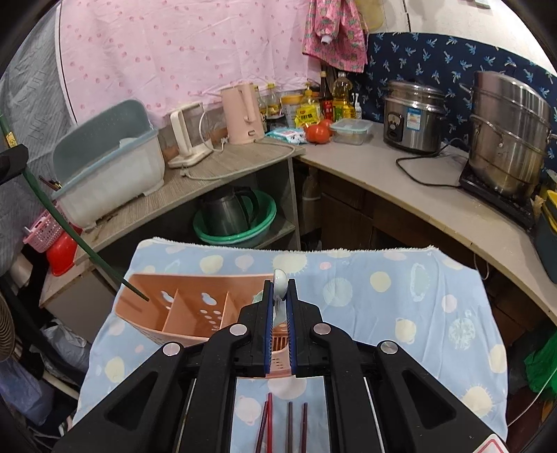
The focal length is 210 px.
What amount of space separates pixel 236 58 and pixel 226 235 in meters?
0.77

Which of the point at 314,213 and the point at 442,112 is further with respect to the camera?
the point at 314,213

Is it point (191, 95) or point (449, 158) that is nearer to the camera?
point (449, 158)

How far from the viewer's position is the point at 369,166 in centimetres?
58.4

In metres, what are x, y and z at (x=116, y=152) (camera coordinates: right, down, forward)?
(-0.440, -0.219, 0.424)

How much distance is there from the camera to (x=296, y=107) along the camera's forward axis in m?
0.82

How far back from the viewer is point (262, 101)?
86.8 centimetres

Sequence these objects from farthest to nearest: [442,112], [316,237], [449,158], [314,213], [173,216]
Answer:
[316,237] → [314,213] → [173,216] → [449,158] → [442,112]

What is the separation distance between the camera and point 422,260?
1.037 ft

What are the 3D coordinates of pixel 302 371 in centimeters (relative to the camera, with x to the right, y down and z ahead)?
(0.7, 4.5, 6.0)

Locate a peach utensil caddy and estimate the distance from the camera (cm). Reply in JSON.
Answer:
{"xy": [181, 307], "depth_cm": 21.6}

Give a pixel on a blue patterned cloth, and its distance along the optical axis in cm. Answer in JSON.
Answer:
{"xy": [383, 300], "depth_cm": 28.4}

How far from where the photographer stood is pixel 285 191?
83.2 centimetres

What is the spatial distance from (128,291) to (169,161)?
27.02 inches

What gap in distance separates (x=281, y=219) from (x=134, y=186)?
599 mm

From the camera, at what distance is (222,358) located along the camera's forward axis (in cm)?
5.7

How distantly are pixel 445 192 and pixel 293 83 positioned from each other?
2.924 feet

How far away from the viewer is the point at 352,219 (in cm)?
80.0

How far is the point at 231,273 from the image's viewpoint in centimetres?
36.9

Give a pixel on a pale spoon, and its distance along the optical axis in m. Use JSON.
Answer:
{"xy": [279, 279], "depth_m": 0.115}
